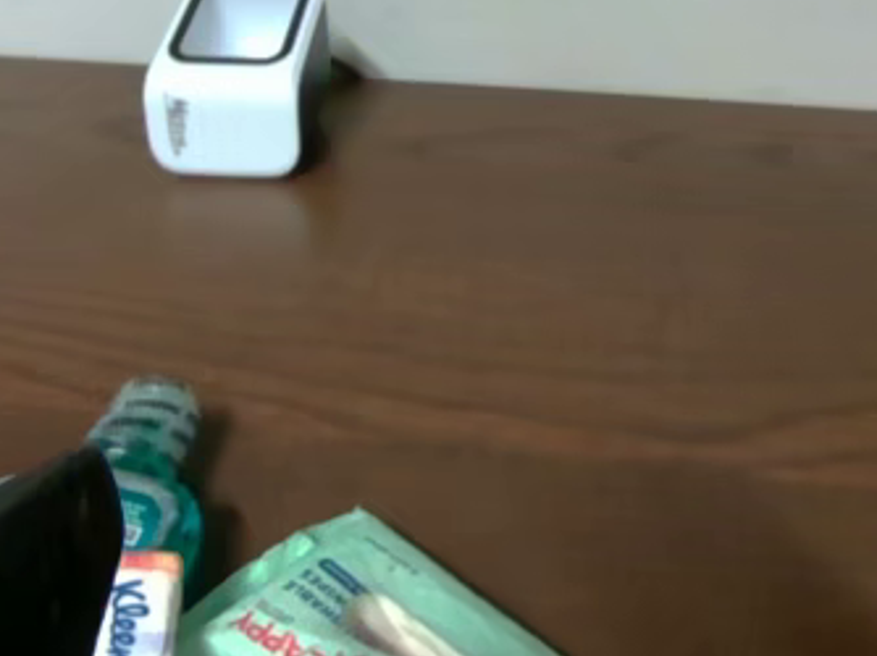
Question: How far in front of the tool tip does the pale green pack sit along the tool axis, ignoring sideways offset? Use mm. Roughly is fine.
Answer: Approx. 80 millimetres.

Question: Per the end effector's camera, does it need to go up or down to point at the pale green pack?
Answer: Down.

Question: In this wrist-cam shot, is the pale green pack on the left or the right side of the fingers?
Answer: Left.

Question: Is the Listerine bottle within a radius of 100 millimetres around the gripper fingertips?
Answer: No.

